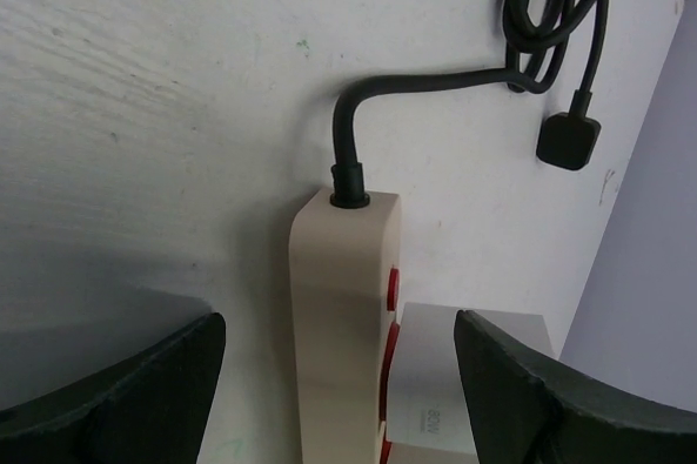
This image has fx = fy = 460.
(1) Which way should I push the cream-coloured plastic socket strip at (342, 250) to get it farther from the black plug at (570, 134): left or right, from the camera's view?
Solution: left
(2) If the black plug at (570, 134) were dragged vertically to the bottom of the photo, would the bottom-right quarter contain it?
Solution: yes
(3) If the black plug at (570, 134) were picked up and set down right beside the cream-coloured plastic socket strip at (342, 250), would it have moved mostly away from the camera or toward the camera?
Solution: toward the camera
